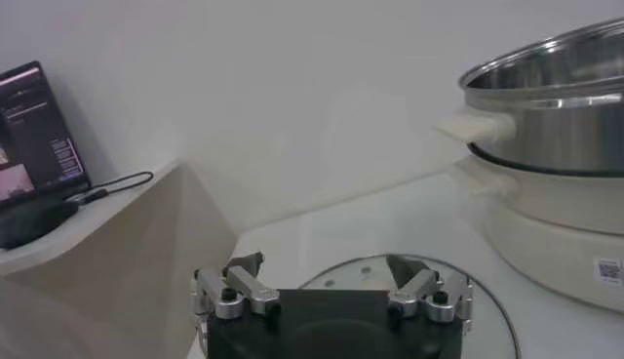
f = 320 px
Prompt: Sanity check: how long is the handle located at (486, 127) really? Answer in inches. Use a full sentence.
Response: The actual length of the handle located at (486, 127) is close to 2.7 in.

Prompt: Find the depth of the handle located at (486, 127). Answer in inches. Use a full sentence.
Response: The distance between the lens and the handle located at (486, 127) is 11.4 in.

